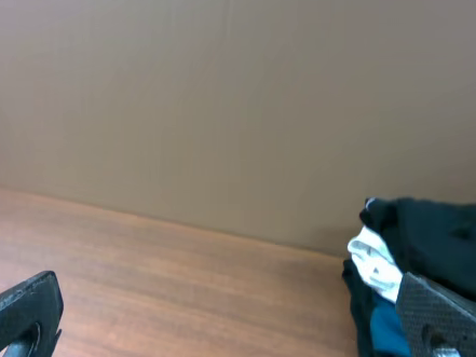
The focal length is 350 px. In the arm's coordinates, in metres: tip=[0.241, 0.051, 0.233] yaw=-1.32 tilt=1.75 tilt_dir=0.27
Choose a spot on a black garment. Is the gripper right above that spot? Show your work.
Black garment: at (472, 245)
Going straight down, the gripper lands: below the image
Offset right in the image ≈ 0.254 m
Offset up in the image ≈ 0.250 m
Image right, in the arm's axes = (cos(yaw), sin(yaw)) = (cos(-1.32), sin(-1.32)) = (0.248, -0.969)
Image up, in the arm's axes = (-sin(yaw), cos(yaw)) = (0.969, 0.248)
Move = offset right × image right + offset up × image up = 0.254 × (0.248, -0.969) + 0.250 × (0.969, 0.248) = (0.305, -0.184) m
New position = tip + move = (0.241, 0.051) + (0.305, -0.184) = (0.546, -0.133) m
Length of the move = √(0.305² + (-0.184)²) = 0.356 m
Lined up (within 0.02 m)? 0.356 ≥ 0.02, so no
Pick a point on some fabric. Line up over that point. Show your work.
Fabric: at (388, 335)
Going straight down, the gripper lands: below the image
Offset right in the image ≈ 0.174 m
Offset up in the image ≈ 0.226 m
Image right, in the arm's axes = (cos(yaw), sin(yaw)) = (cos(-1.32), sin(-1.32)) = (0.248, -0.969)
Image up, in the arm's axes = (-sin(yaw), cos(yaw)) = (0.969, 0.248)
Move = offset right × image right + offset up × image up = 0.174 × (0.248, -0.969) + 0.226 × (0.969, 0.248) = (0.262, -0.113) m
New position = tip + move = (0.241, 0.051) + (0.262, -0.113) = (0.503, -0.062) m
Length of the move = √(0.262² + (-0.113)²) = 0.285 m
Lined up to begin with (within 0.02 m)? 0.285 ≥ 0.02, so no
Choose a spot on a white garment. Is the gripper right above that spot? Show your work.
White garment: at (381, 274)
Going straight down, the gripper lands: below the image
Offset right in the image ≈ 0.180 m
Offset up in the image ≈ 0.279 m
Image right, in the arm's axes = (cos(yaw), sin(yaw)) = (cos(-1.32), sin(-1.32)) = (0.248, -0.969)
Image up, in the arm's axes = (-sin(yaw), cos(yaw)) = (0.969, 0.248)
Move = offset right × image right + offset up × image up = 0.180 × (0.248, -0.969) + 0.279 × (0.969, 0.248) = (0.315, -0.105) m
New position = tip + move = (0.241, 0.051) + (0.315, -0.105) = (0.556, -0.054) m
Length of the move = √(0.315² + (-0.105)²) = 0.332 m
Lined up (within 0.02 m)? 0.332 ≥ 0.02, so no
